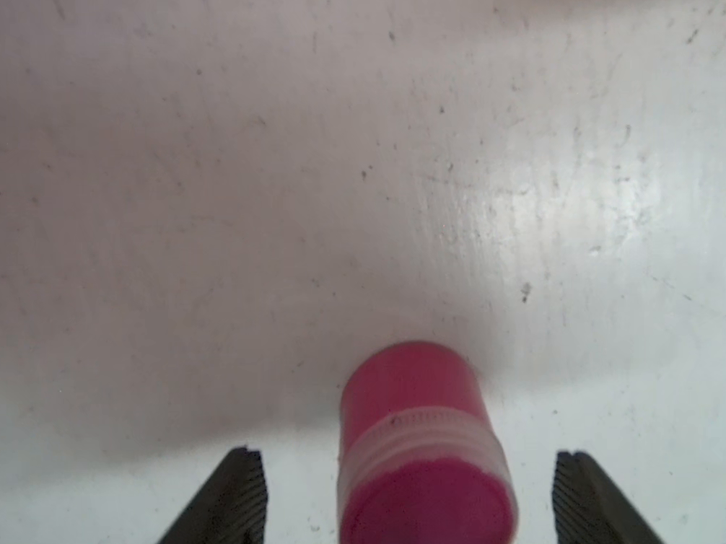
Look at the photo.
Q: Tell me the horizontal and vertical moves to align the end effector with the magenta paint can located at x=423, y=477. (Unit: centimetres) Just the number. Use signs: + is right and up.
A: +0.0, +1.1
